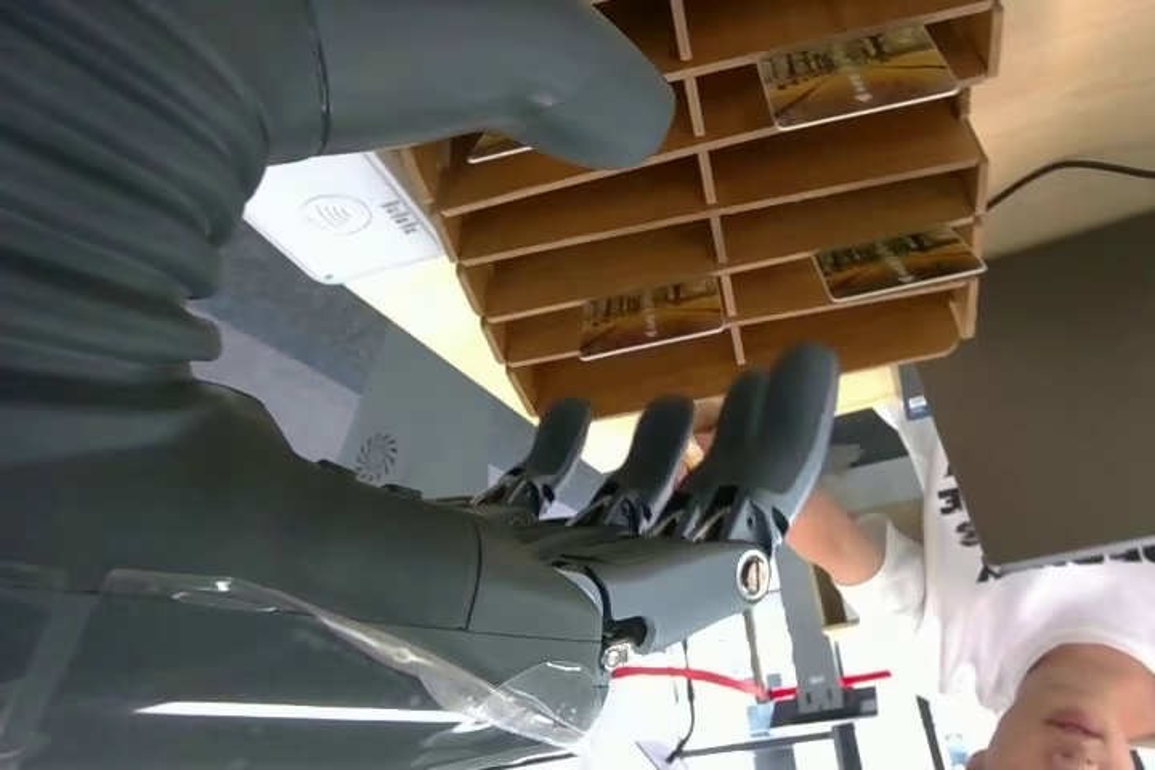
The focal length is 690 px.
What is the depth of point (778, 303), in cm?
28.9
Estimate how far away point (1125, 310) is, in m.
0.393
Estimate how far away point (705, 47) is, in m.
0.227
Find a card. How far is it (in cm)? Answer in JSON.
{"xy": [847, 76], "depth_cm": 21.2}
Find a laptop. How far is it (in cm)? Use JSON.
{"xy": [1146, 401], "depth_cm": 33.9}
